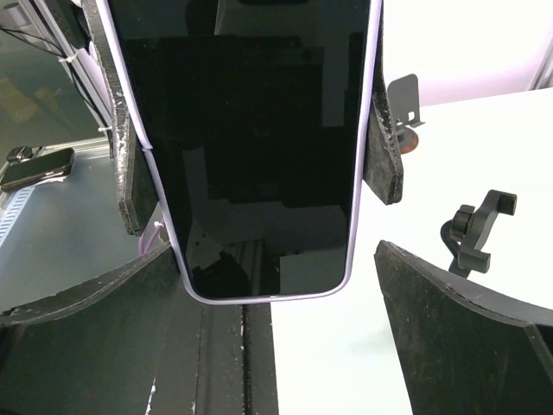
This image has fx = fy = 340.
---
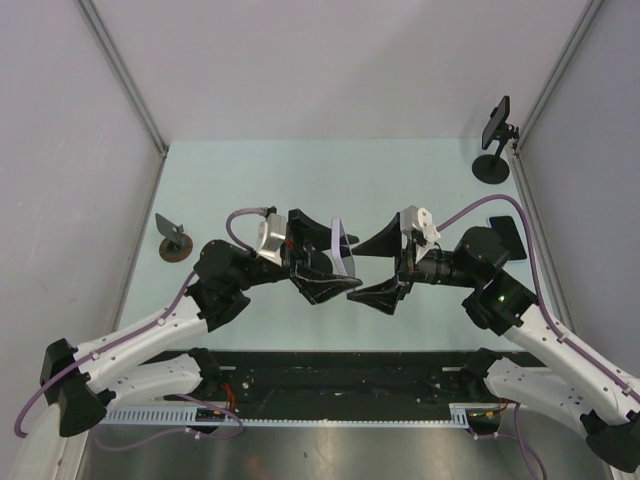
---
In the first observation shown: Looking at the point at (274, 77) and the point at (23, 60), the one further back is the point at (23, 60).
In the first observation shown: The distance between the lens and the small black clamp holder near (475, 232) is 0.284 metres.
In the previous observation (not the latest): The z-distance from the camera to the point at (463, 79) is 0.782 metres.
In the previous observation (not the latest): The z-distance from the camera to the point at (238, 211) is 0.131 metres.
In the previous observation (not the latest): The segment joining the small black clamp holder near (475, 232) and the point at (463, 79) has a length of 0.648 metres.
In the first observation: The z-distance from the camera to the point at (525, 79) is 0.793 metres.
